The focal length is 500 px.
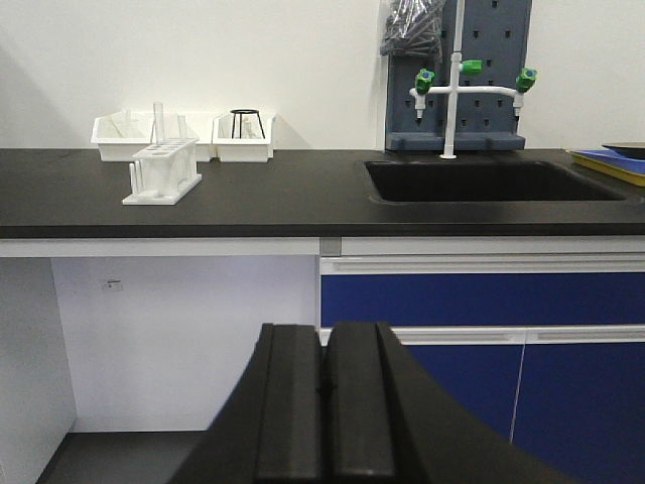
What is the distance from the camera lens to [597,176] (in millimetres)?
1211

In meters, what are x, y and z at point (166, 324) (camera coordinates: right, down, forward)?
(-0.420, 0.260, 1.346)

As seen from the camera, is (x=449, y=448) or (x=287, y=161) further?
(x=287, y=161)

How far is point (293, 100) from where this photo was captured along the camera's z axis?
1534mm

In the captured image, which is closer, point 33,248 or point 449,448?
point 449,448

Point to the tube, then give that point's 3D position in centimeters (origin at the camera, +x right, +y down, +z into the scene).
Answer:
(157, 120), at (-34.1, -21.9, 103.3)

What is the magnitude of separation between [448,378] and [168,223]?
60.4 centimetres

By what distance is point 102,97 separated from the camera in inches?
59.72

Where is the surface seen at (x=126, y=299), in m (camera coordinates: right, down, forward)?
(-0.518, 0.191, 1.321)

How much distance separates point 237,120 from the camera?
1.441 metres

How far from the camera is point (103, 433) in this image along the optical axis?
1446 mm

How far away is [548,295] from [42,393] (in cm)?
119.2

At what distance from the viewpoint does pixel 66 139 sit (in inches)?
61.26

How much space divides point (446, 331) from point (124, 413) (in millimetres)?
989

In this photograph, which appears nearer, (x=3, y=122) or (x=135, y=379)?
(x=135, y=379)

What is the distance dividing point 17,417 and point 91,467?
0.907 ft

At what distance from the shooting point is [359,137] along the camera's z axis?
62.04 inches

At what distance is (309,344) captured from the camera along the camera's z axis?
0.344 feet
